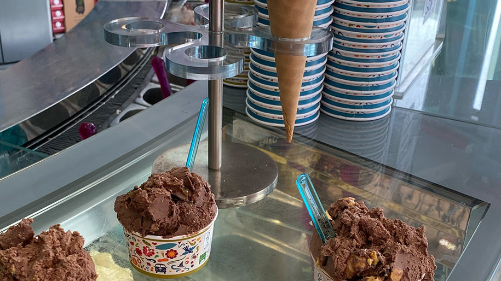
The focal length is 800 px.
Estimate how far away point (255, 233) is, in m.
0.695
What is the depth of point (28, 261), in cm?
55.5
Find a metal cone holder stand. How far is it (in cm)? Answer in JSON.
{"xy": [217, 65], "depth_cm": 64.9}
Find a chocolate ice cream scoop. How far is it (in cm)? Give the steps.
Location: (372, 247)
Edges: (313, 232), (435, 267)
Size in pixels = √((435 - 313)² + (267 - 232)²) = 127 px
Real size ≈ 9.2 cm
Depth = focal length × real size / size in pixels = 800 × 9.2 / 127 = 58.0 cm
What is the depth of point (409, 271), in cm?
57.0
